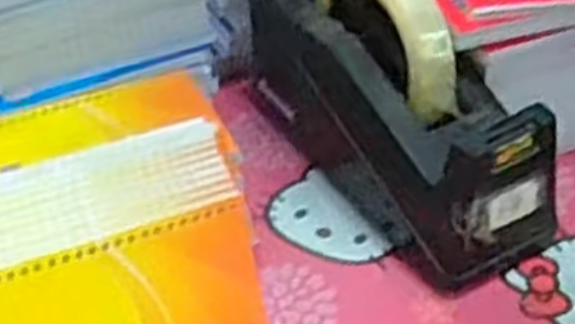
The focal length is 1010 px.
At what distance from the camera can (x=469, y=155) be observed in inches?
19.24

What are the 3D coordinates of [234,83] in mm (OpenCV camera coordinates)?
(-35, -52, 665)

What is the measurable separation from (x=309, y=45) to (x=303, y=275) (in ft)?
0.428

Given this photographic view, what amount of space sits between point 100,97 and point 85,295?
0.146m

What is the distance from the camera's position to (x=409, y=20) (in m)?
0.522

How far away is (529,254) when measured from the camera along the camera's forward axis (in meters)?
0.546

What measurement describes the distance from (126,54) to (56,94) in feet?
0.161

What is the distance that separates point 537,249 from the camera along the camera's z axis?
54.8 cm

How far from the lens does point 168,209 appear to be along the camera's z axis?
1.573 ft

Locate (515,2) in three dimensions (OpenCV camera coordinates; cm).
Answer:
(12.0, -8.4, 53.2)

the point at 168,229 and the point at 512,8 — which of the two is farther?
the point at 512,8

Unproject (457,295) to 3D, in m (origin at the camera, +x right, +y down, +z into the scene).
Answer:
(0.090, 0.071, 0.531)

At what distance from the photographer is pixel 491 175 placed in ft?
1.610

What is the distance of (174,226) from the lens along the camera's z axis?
0.477 meters

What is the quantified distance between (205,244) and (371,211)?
0.123m

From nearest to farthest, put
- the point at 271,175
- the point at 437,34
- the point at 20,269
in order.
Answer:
the point at 20,269, the point at 437,34, the point at 271,175

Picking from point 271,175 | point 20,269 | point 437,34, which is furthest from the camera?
point 271,175

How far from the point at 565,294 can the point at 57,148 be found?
0.281 metres

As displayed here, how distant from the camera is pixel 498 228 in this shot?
1.677ft

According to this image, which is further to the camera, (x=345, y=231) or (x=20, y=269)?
(x=345, y=231)

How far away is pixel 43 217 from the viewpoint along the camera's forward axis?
0.473m

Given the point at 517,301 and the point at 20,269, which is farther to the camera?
the point at 517,301
